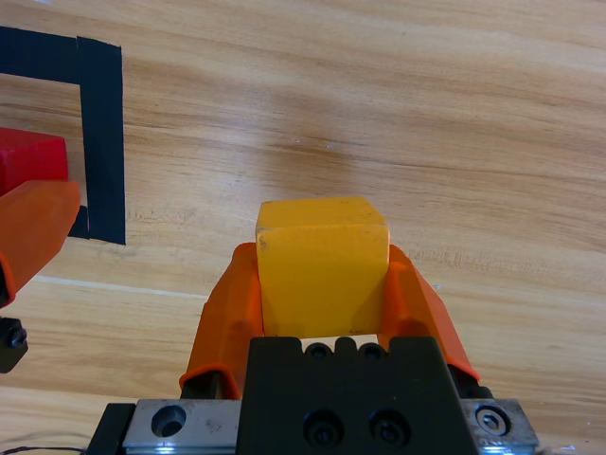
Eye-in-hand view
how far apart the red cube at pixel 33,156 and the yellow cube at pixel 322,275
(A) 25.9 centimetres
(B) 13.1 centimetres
B
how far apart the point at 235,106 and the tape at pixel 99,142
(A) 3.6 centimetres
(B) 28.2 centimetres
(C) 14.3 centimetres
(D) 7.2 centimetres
D
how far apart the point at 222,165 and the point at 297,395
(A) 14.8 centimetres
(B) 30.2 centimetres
A
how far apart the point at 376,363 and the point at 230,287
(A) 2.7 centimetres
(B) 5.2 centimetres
B
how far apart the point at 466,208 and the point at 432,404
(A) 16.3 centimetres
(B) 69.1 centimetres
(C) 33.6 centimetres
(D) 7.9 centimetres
A
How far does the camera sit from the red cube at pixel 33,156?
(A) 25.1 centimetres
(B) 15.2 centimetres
B
